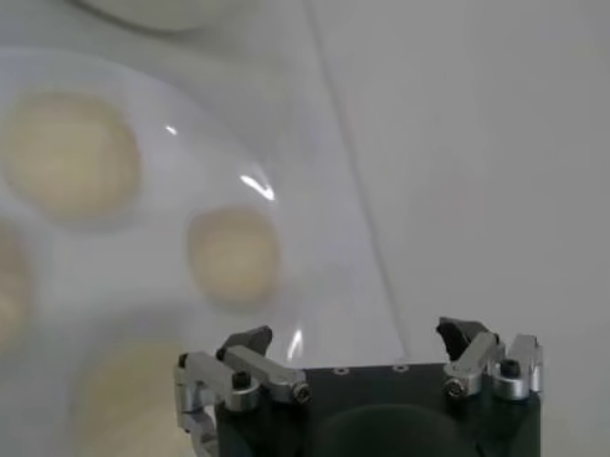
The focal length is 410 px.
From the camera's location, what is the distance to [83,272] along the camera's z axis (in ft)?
0.907

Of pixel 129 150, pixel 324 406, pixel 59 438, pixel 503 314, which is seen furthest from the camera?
pixel 503 314

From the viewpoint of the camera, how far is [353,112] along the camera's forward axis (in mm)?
576

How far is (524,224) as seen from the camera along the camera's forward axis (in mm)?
431

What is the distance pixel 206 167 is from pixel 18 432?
229 mm

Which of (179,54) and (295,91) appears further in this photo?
(295,91)

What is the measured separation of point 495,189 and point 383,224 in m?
0.154

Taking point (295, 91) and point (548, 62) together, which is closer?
point (548, 62)

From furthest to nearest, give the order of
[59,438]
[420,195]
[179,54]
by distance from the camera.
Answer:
1. [420,195]
2. [179,54]
3. [59,438]

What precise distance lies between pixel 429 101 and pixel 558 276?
0.252m

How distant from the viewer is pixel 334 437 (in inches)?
4.92

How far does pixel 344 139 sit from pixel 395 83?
104mm

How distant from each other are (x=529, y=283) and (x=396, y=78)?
0.985 feet

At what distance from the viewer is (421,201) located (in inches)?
20.16

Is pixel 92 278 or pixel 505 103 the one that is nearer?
pixel 92 278

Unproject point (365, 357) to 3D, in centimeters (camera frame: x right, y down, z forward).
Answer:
(7.3, 15.3, 48.1)

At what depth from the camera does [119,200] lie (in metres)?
0.307

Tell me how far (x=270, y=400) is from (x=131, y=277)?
7.48 inches

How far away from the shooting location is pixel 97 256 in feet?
0.938

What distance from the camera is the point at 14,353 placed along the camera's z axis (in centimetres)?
23.7

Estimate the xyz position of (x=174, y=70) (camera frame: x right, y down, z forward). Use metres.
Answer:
(-0.120, -0.147, 0.391)

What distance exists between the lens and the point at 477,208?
464 millimetres

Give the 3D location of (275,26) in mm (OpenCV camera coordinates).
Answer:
(-38, -262, 539)
